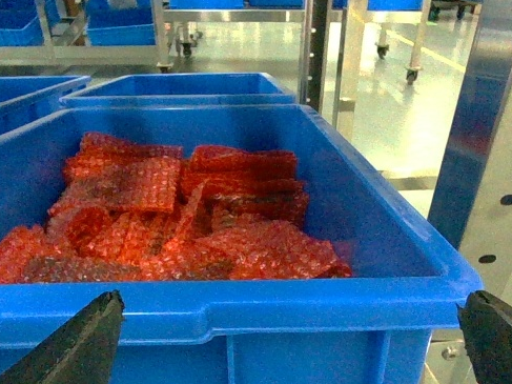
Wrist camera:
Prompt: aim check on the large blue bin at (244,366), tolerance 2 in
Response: no

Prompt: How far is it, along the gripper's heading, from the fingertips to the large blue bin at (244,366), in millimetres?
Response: Estimated 50 mm.

